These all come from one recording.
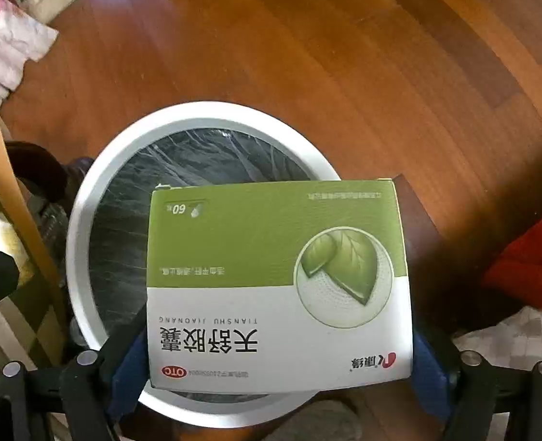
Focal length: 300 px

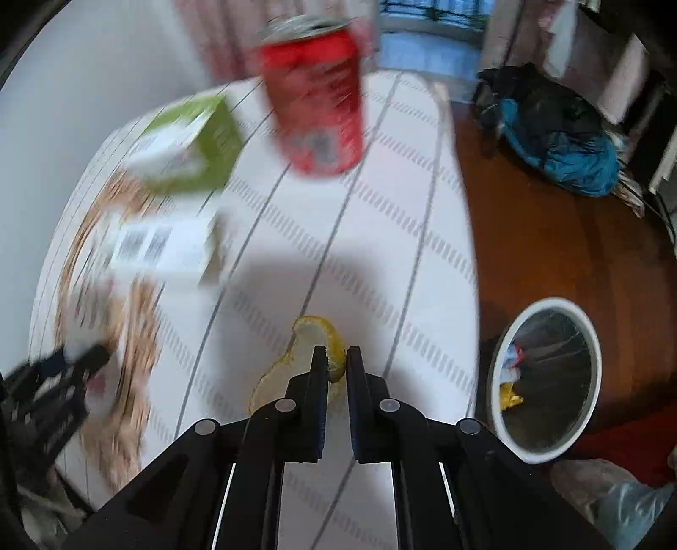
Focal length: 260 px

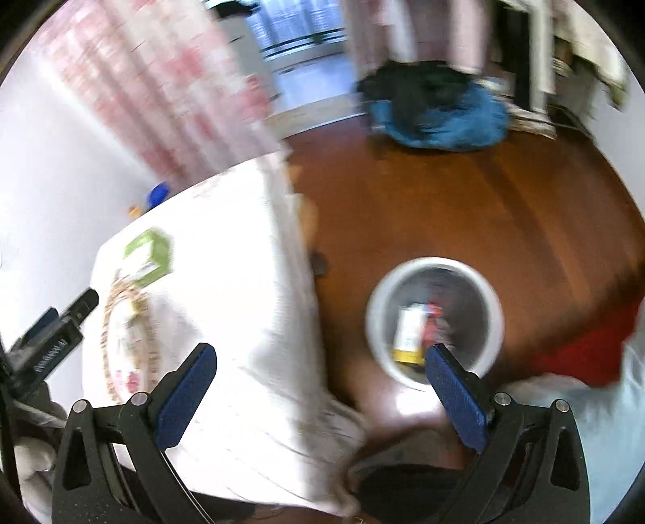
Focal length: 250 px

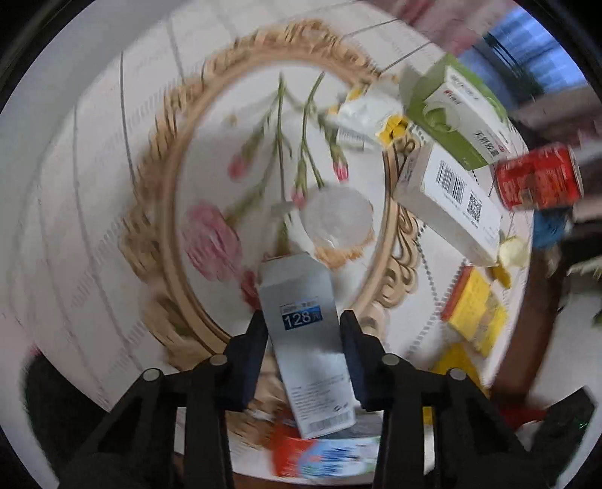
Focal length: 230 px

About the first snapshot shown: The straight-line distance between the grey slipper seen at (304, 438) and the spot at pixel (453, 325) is 30.0 centimeters.
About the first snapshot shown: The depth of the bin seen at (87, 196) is 22.1 centimeters.
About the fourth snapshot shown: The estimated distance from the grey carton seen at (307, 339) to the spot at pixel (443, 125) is 22.6 centimeters.
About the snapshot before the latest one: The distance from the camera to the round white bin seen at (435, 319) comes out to 57.7 centimeters.
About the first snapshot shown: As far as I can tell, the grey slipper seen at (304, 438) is 36.4 centimeters from the camera.
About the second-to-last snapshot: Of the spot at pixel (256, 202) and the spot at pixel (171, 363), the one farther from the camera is the spot at pixel (256, 202).
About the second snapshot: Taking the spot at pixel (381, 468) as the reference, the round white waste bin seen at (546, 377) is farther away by 25.7 centimeters.
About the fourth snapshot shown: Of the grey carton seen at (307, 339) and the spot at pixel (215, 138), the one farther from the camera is the spot at pixel (215, 138).
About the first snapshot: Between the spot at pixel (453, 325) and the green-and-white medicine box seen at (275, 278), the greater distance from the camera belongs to the spot at pixel (453, 325).
